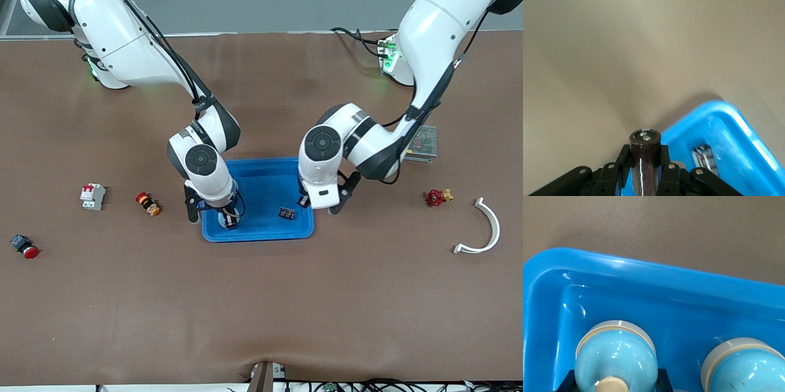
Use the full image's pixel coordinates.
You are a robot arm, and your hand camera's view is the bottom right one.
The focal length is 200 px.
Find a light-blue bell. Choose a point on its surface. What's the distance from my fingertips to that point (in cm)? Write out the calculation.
Where the fingertips would meet: pixel (617, 377), depth: about 16.4 cm
Light-blue bell: pixel (616, 370), depth: about 12.2 cm
Forward = object depth - fingertip depth = 12.2 - 16.4 = -4.2 cm
Right of the fingertips: about 0.2 cm
Down from the fingertips: about -2.0 cm
Total distance = sqrt(forward^2 + right^2 + down^2) = sqrt((-4.2)^2 + 0.2^2 + (-2.0)^2) = 4.7 cm
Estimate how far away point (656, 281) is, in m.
0.126
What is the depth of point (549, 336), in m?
0.156
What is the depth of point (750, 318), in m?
0.155
